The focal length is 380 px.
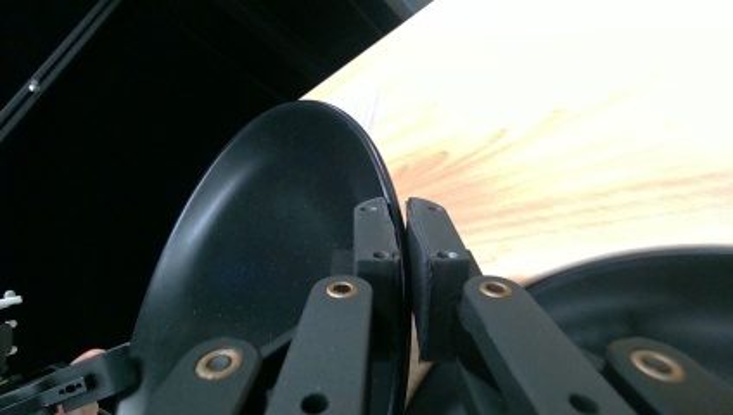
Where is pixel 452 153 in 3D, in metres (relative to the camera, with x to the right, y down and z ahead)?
(0.065, -0.041, 0.286)

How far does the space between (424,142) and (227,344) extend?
27.9 cm

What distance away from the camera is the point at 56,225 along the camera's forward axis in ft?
3.680

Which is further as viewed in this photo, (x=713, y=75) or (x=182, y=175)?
(x=182, y=175)

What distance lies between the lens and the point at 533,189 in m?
0.217

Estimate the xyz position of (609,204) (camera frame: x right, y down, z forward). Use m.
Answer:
(0.118, -0.001, 0.181)

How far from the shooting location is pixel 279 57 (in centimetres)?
141.4

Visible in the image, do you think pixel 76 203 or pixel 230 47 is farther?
pixel 230 47

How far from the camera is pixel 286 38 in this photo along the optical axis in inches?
55.03

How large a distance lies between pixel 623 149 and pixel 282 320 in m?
0.187

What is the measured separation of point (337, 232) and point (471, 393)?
0.098 m

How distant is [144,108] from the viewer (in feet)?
3.824

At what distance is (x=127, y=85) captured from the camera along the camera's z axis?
1128mm

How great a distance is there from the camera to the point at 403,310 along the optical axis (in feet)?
0.268

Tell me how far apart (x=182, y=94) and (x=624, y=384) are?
1380mm

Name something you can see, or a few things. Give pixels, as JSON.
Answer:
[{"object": "plate", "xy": [638, 293]}]

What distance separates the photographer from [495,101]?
278 mm
